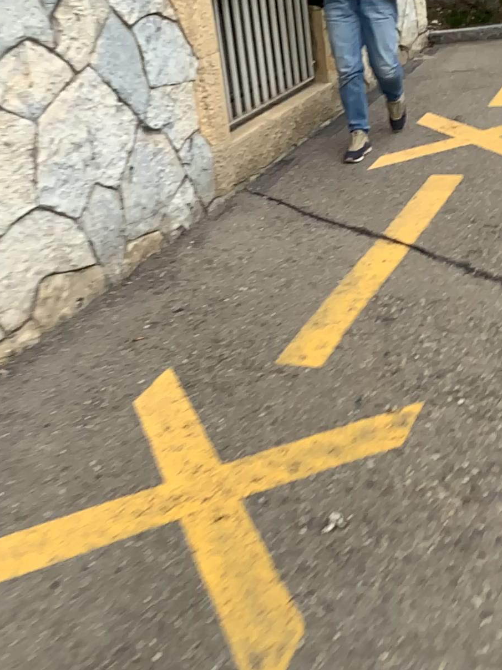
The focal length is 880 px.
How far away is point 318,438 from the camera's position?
2.28 meters

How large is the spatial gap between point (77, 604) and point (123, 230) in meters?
1.81

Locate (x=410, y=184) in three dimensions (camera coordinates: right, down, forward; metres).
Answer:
(0.72, -0.68, 3.97)

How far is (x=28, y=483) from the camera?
2270 millimetres

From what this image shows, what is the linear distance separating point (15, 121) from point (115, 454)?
1178 millimetres

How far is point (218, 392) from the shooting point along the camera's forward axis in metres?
2.55

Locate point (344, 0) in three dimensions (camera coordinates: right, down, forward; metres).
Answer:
(0.45, -1.60, 4.14)

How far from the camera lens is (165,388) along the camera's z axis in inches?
101

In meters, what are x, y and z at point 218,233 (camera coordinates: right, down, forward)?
(-0.13, -0.42, 3.69)

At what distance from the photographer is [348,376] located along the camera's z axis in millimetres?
2535

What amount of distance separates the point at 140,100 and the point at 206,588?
215 cm

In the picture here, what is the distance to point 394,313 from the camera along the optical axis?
9.31 ft

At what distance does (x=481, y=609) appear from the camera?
5.65ft

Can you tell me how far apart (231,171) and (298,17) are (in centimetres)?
127

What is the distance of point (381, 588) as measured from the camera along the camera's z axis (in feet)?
5.92

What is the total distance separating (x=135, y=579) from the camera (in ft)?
6.31
